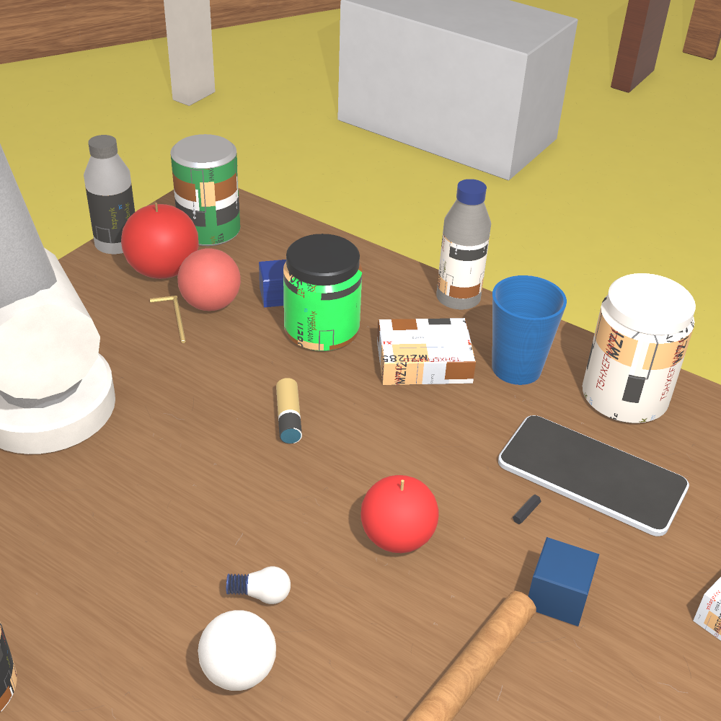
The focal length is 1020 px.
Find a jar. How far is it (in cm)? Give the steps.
Location: (639, 347)
Edge pixels: (621, 421), (657, 275)
Size in the image = sqrt((657 - 621)^2 + (421 - 275)^2) = 150 px
Real size ≈ 14.3 cm
Distance from the camera = focal length * real size / size in the image = 1020 * 14.3 / 150 = 97.2 cm
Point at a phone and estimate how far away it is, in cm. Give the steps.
Location: (595, 474)
Edge pixels: (512, 436), (677, 510)
Size in the image = sqrt((677 - 512)^2 + (510 - 436)^2) = 181 px
Real size ≈ 16.1 cm
Distance from the camera = focal length * real size / size in the image = 1020 * 16.1 / 181 = 90.7 cm
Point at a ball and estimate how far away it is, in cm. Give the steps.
Location: (208, 279)
Edge pixels: (177, 279), (240, 279)
Size in the image = 240 - 177 = 63 px
Real size ≈ 6.5 cm
Distance from the camera = focal length * real size / size in the image = 1020 * 6.5 / 63 = 105.2 cm
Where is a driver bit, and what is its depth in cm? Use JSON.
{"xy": [526, 509], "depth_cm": 88.6}
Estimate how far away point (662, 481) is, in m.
0.92
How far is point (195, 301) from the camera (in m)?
1.07
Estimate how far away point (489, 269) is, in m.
2.50
